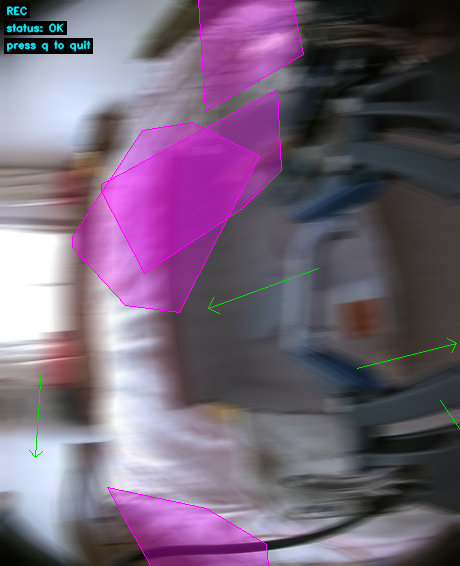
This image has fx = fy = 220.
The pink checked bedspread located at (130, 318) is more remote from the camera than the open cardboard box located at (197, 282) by 170 mm.
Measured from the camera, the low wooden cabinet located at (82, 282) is 1798 mm away.
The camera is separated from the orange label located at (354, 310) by 124 mm.
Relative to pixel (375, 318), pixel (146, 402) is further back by 265 mm.
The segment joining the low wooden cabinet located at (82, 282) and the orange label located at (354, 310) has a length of 2345 mm.
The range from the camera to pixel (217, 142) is 222 mm.
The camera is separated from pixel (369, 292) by 116 mm.
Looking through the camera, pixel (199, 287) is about 216 mm away.
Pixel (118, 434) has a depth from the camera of 600 mm.
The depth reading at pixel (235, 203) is 249 mm.
